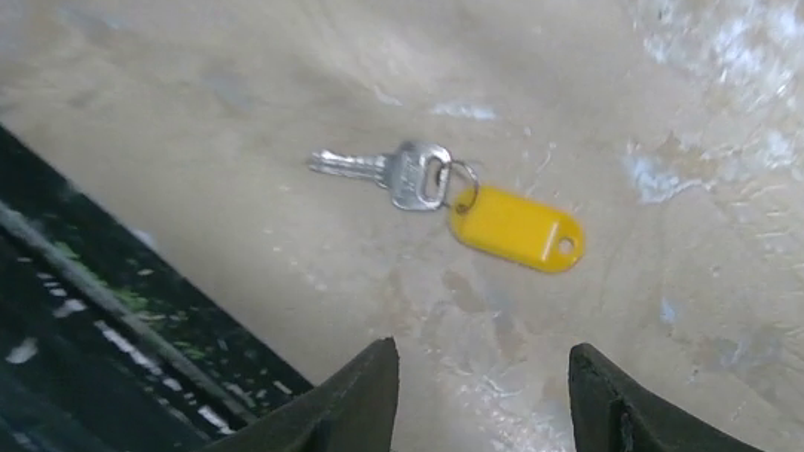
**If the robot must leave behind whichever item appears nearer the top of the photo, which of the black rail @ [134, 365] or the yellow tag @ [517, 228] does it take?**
The black rail

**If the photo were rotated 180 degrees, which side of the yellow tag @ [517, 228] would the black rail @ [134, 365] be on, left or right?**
Right

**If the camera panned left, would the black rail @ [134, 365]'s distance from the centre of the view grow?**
No

